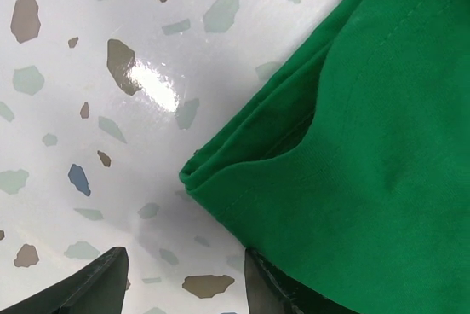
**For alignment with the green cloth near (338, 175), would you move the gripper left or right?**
right

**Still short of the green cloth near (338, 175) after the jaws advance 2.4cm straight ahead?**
nope

